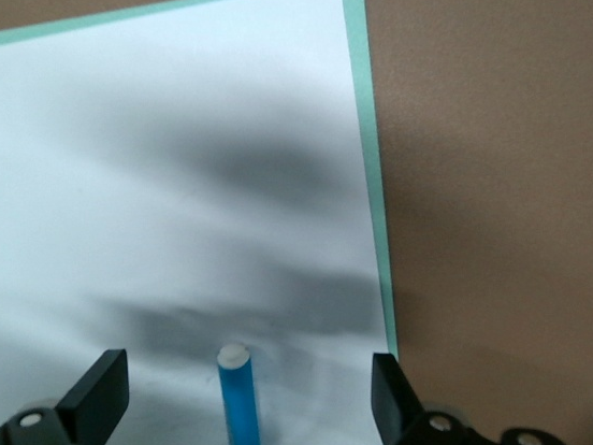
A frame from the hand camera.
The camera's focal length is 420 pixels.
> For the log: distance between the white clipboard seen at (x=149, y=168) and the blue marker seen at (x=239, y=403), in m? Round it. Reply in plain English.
0.11 meters or so.
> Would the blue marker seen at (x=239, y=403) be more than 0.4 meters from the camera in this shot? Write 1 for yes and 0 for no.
0
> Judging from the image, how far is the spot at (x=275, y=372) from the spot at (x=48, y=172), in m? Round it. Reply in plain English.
About 0.14 meters.
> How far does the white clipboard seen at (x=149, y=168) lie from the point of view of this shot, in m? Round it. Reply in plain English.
Estimated at 0.18 meters.
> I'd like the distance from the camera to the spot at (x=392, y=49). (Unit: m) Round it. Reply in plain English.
Estimated at 0.17 meters.
